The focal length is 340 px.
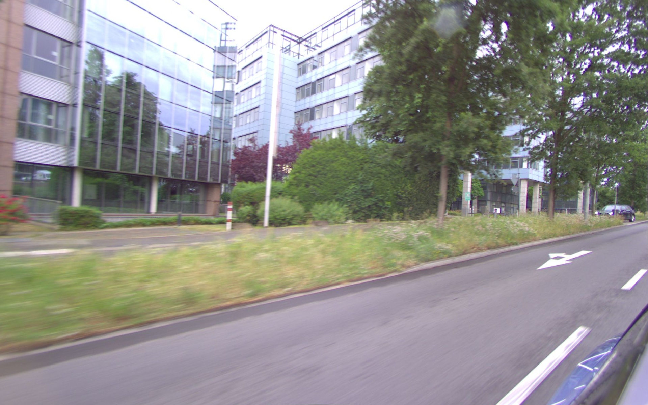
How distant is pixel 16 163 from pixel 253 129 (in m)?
30.2

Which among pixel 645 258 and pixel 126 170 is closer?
pixel 645 258

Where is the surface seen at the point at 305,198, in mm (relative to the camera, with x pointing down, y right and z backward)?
(-21, -759, -17966)

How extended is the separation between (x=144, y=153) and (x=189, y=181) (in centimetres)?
543

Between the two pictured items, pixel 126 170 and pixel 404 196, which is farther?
pixel 126 170

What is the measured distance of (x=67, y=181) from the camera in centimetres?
2103

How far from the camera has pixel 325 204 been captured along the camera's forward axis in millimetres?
17420

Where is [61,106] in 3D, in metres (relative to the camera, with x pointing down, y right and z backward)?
(-5.36, -15.63, -20.31)

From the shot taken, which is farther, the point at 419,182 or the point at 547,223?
the point at 419,182

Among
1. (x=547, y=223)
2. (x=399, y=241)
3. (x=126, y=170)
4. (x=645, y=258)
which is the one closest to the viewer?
(x=399, y=241)

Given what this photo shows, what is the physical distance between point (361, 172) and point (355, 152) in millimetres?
1241

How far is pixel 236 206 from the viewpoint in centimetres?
2103

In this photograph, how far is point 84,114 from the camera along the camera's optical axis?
20395 millimetres

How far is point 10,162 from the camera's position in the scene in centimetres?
1750

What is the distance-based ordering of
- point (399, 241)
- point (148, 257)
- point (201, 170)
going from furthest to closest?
point (201, 170), point (399, 241), point (148, 257)

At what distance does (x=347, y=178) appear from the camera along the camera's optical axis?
17867mm

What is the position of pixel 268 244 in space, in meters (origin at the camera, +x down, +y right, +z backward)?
(0.99, -1.16, -7.54)

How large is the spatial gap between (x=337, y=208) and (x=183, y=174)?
14.5 m

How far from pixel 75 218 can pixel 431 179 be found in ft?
62.6

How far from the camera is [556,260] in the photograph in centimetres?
887

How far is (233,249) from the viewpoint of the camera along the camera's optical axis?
6.85m

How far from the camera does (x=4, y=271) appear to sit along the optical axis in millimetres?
4200

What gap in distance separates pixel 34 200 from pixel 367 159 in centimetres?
1912
